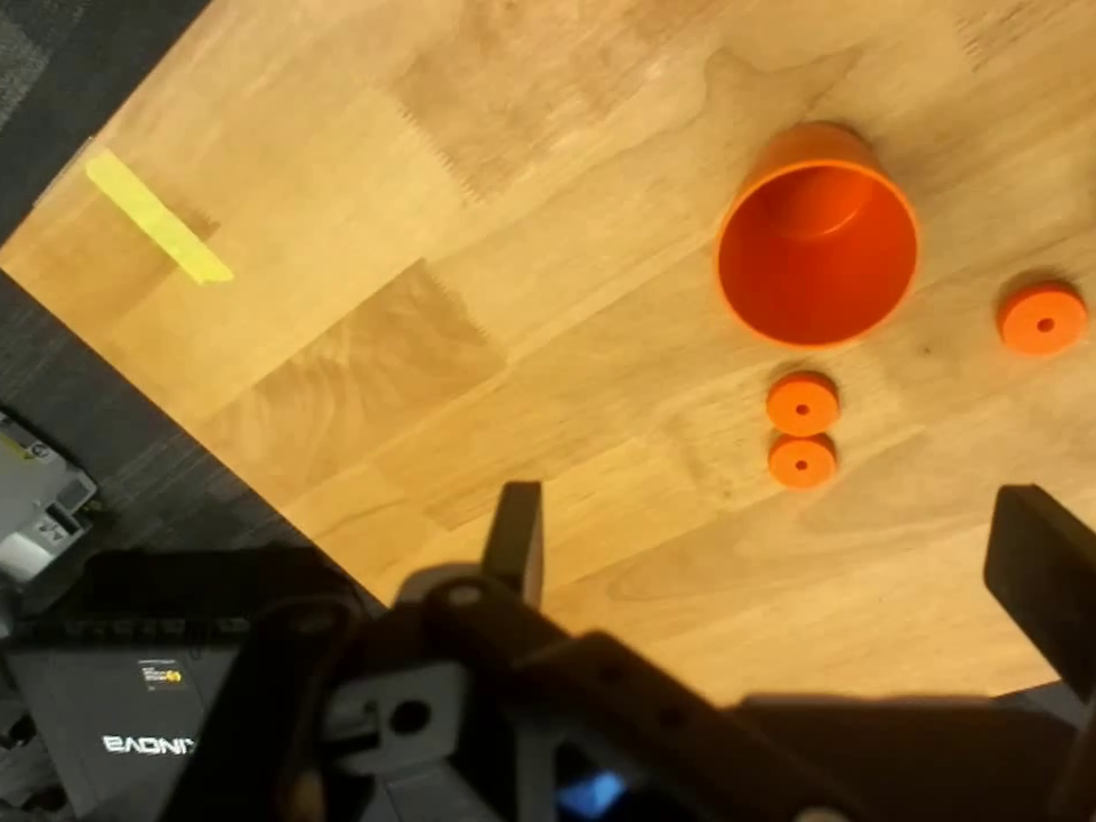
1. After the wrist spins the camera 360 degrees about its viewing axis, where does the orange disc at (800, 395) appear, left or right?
right
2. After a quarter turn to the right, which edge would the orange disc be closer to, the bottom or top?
bottom
